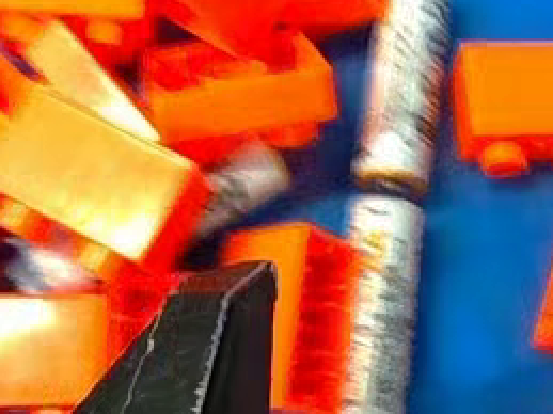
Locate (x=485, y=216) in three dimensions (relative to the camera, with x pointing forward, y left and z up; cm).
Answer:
(16.1, -4.1, -0.2)

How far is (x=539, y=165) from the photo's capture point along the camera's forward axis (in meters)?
0.165

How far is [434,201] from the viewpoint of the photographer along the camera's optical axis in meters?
0.162

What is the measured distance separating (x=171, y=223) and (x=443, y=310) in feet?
0.178

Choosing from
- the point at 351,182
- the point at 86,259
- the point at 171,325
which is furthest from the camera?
the point at 351,182

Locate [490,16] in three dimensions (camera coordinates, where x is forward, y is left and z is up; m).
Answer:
(0.177, -0.045, 0.040)

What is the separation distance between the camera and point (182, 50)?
0.160 metres

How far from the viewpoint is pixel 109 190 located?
0.135 m

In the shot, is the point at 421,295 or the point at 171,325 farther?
the point at 421,295

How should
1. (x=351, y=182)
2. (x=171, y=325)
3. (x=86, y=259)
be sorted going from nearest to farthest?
(x=171, y=325) → (x=86, y=259) → (x=351, y=182)

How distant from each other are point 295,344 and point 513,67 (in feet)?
0.220

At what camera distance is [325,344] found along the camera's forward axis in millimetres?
142

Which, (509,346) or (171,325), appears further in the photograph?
(509,346)

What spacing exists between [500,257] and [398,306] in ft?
0.089

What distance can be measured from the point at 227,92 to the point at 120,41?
0.027 metres

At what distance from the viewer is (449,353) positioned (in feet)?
0.499

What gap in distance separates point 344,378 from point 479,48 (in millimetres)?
68

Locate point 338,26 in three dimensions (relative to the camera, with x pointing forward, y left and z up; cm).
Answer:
(16.7, -1.2, 3.5)

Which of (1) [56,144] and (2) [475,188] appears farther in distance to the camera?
(2) [475,188]

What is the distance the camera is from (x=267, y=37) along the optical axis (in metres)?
0.159

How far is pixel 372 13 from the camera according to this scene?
6.48 inches

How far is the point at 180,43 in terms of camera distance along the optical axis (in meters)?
0.163

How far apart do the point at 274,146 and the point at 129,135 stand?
0.027 metres
